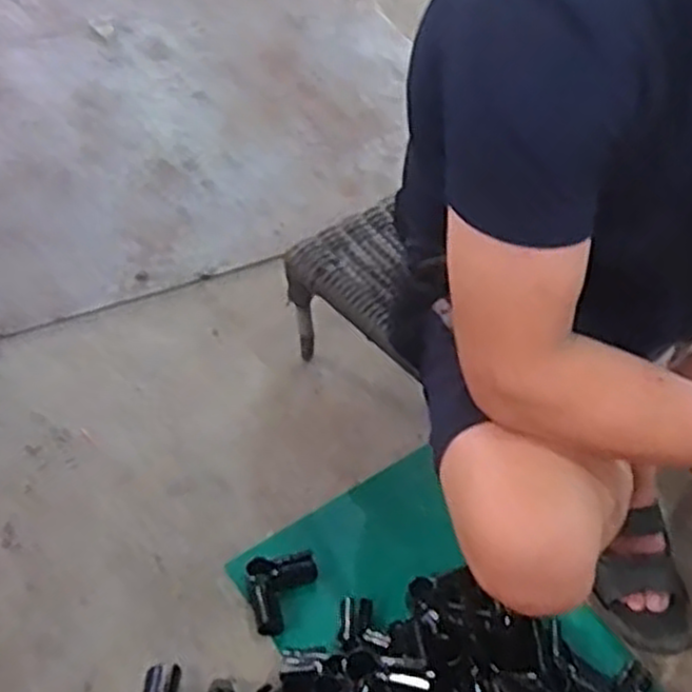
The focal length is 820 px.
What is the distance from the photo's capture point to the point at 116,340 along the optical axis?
1186 mm

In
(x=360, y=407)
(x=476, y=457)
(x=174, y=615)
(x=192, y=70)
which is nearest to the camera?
(x=476, y=457)

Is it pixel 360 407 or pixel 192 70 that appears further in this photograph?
pixel 192 70

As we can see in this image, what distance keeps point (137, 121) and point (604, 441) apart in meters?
1.22

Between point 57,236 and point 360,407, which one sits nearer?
point 360,407

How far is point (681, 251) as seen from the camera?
886 millimetres

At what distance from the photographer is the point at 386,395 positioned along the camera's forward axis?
1.12m

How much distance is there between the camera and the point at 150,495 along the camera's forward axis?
40.90 inches

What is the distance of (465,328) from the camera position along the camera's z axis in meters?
0.65

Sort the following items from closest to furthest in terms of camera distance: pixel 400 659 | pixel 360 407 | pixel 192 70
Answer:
pixel 400 659, pixel 360 407, pixel 192 70

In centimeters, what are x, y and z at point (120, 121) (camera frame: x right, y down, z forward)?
(-41.8, -42.4, 156.3)

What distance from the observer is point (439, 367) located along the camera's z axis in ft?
2.52

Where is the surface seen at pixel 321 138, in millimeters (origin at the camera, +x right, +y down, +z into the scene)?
(-40, -383, 1503)

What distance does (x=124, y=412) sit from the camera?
112.3cm

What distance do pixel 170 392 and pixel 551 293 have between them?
0.68m

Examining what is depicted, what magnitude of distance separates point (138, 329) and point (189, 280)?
113 mm

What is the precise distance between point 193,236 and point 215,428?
0.36 metres

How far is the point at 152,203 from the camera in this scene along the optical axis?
4.491 feet

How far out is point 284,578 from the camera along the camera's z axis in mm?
946

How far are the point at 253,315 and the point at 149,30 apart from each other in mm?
851

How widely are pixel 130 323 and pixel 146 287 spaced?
7.3 centimetres

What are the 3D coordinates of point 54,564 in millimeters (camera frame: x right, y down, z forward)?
(-327, 245, 963)
